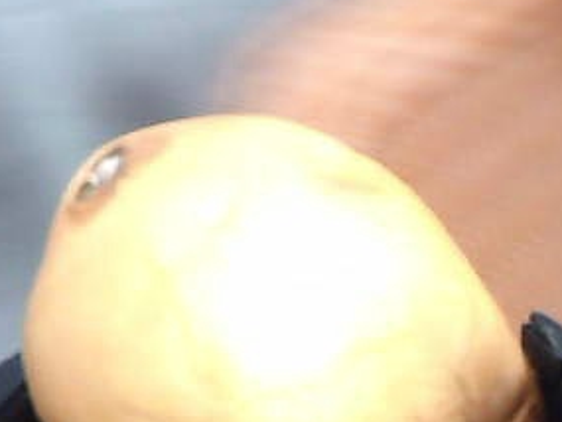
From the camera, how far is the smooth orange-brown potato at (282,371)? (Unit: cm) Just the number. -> 9.2
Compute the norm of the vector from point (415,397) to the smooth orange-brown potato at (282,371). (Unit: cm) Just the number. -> 1.6
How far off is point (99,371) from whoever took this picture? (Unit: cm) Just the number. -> 9.5
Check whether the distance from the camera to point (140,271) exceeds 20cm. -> No.
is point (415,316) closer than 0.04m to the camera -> No.
